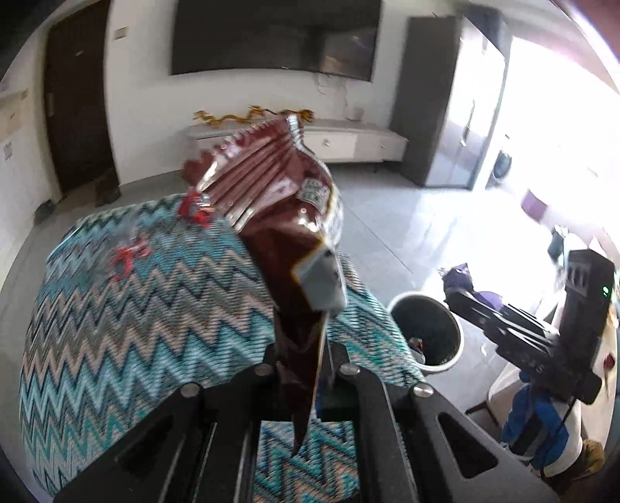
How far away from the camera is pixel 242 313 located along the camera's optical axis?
294 mm

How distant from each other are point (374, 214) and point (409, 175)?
0.92 meters

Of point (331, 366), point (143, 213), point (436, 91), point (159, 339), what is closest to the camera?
point (331, 366)

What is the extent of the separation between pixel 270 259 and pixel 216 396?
5.4 cm

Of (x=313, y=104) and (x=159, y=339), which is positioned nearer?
(x=159, y=339)

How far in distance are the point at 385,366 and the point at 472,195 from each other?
2765 mm

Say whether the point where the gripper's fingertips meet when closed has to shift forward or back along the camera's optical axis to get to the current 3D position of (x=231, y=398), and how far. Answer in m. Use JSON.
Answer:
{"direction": "back", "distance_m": 0.068}

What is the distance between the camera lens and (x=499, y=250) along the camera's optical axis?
4.606ft

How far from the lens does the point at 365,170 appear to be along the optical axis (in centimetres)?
199.3

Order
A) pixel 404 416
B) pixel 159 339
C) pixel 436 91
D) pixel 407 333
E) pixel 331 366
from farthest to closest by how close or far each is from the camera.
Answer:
pixel 436 91
pixel 407 333
pixel 159 339
pixel 331 366
pixel 404 416

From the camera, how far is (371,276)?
103.8cm

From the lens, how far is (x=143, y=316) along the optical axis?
264 millimetres

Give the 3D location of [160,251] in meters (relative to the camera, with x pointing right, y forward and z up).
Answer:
(-0.254, 0.356, 0.016)

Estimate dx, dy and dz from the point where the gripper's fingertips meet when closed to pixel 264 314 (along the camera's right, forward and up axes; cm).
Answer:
(-5.4, 16.7, -3.4)

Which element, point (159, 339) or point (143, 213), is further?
point (143, 213)

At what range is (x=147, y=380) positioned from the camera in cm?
20.4

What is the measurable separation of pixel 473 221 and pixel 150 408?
7.328 feet

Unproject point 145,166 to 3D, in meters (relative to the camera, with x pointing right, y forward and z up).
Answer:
(-1.185, 1.355, 0.691)

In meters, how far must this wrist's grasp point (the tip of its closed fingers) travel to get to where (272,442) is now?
0.16

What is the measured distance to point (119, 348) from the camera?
222 mm

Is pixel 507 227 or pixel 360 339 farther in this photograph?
pixel 507 227

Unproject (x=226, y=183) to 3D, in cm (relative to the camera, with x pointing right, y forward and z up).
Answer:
(-1.9, 5.2, 1.8)

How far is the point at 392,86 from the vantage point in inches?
66.97

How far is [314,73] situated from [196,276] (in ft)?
6.00

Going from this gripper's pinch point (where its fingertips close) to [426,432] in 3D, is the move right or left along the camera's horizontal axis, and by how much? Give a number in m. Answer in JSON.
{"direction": "right", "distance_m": 0.033}

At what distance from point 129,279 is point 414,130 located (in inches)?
90.16

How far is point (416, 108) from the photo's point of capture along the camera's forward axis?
1655mm
